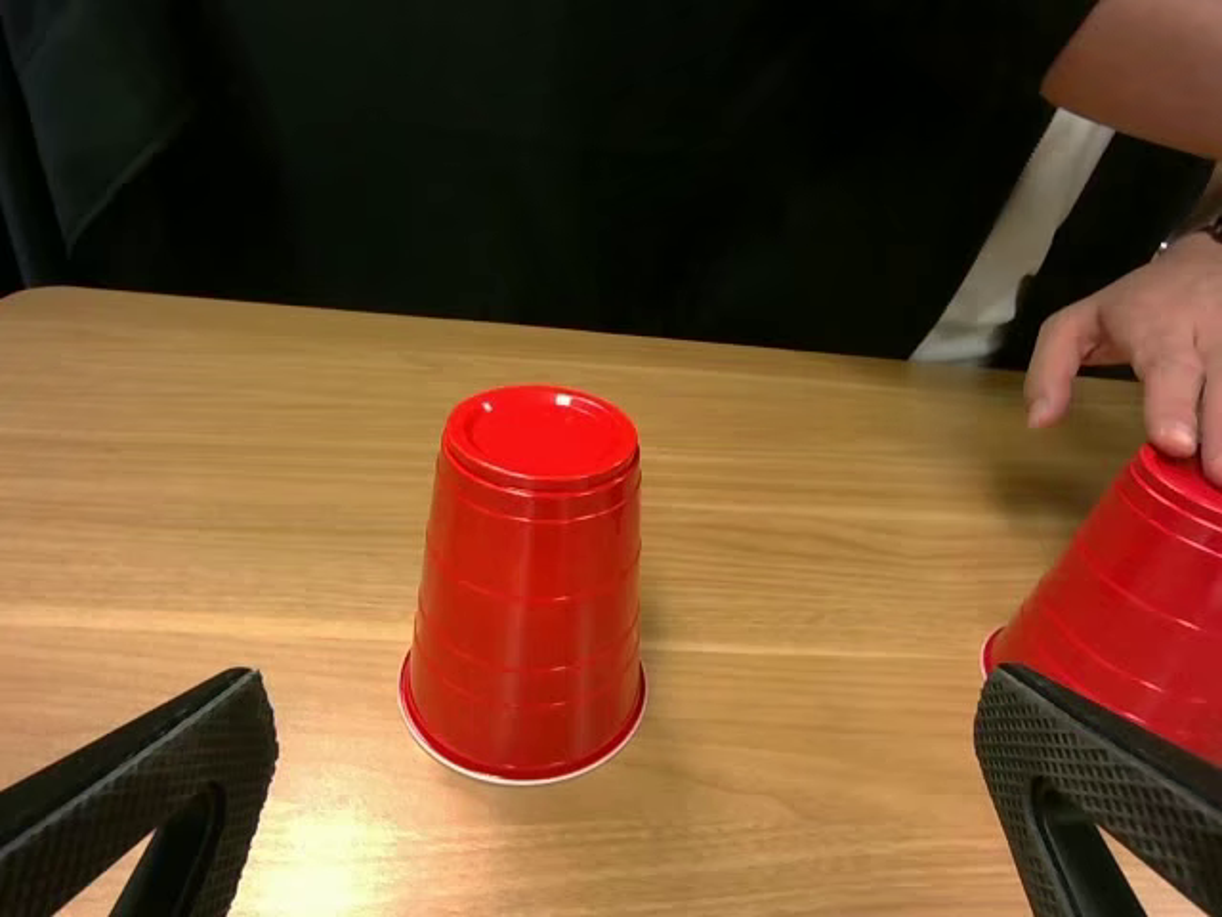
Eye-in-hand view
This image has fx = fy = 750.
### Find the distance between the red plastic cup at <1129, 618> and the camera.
0.254 metres

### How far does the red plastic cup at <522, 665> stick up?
0.113 metres

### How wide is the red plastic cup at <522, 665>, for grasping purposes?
0.071 metres

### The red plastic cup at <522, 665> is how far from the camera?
0.236 metres

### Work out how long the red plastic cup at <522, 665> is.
0.135 metres

